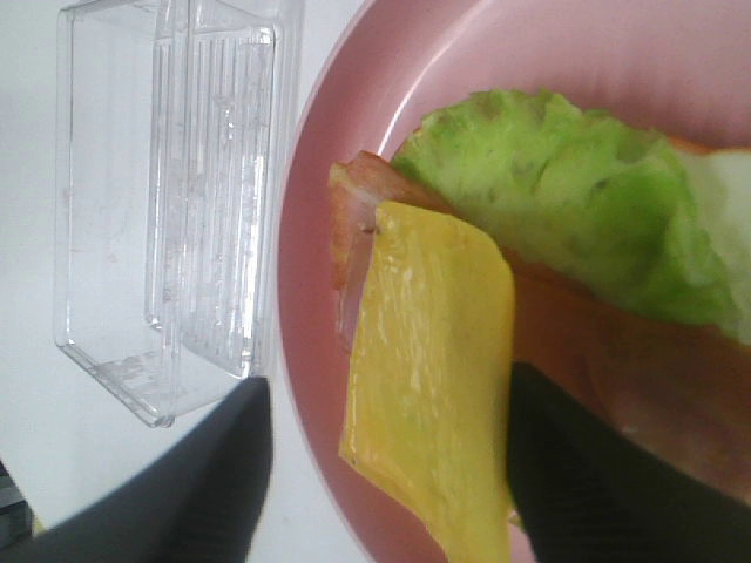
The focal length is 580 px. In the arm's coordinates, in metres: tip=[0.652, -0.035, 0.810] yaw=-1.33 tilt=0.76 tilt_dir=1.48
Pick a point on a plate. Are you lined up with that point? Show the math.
Plate: pixel (665, 63)
Spot straight below the gripper: (396, 402)
Gap right in the picture ~ 0.031 m
Gap up in the picture ~ 0.076 m
Picture right, in the arm's axes = (cos(yaw), sin(yaw)) = (cos(-1.33), sin(-1.33)) = (0.238, -0.971)
Picture up, in the arm's axes = (-sin(yaw), cos(yaw)) = (0.971, 0.238)
Move = gap right * picture right + gap up * picture up = 0.031 * (0.238, -0.971) + 0.076 * (0.971, 0.238) = (0.081, -0.012) m
Target = tip + move = (0.652, -0.035) + (0.081, -0.012) = (0.733, -0.047) m
Length of the move = sqrt(0.081**2 + (-0.012)**2) = 0.082 m
Lined up (within 0.02 m)? 0.082 >= 0.02, so no
